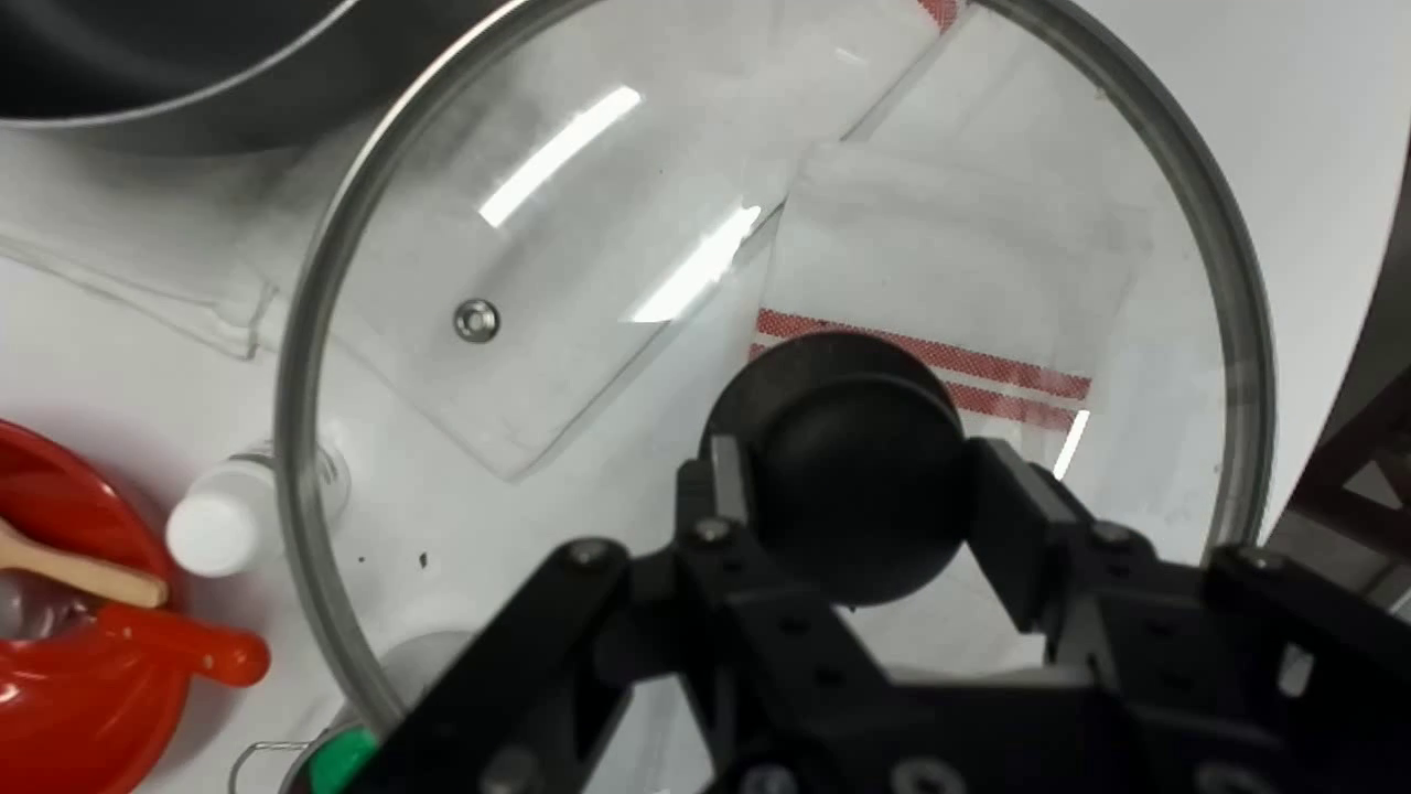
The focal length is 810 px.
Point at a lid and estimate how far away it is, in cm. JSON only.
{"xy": [674, 183], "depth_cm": 31.6}
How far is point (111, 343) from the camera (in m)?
0.315
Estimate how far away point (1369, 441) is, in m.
0.764
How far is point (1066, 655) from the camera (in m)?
0.120
